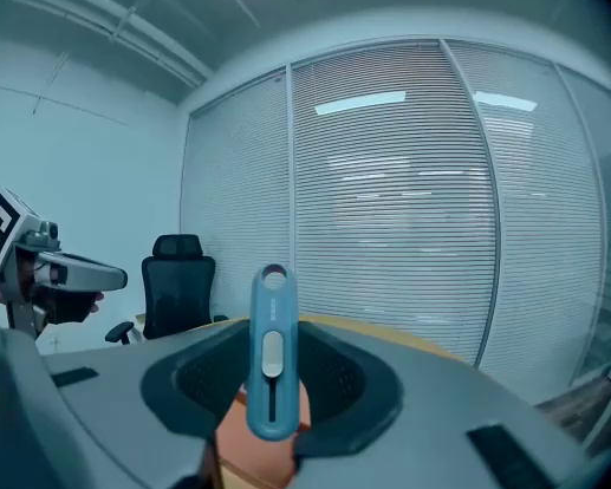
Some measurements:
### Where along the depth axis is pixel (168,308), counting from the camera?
93.0 centimeters

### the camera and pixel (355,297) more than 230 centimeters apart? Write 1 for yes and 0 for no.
0

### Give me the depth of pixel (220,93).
114.7 centimeters

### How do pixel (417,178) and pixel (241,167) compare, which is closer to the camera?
pixel (417,178)

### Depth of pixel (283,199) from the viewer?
103.5 centimeters

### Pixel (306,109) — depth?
95.5 centimeters

